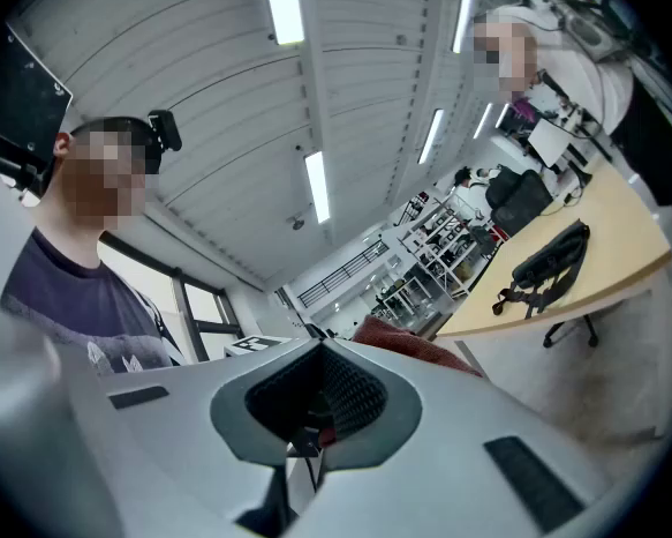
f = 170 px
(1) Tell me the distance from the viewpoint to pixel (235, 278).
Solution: Close to 253.3 centimetres.
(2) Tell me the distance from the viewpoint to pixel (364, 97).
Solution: Close to 161.2 centimetres.
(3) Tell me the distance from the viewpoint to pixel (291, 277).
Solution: Close to 376.9 centimetres.
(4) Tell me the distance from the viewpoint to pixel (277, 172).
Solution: Close to 183.9 centimetres.
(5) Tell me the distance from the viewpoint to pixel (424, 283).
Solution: Close to 382.0 centimetres.
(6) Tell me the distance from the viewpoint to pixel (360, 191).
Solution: Close to 319.2 centimetres.
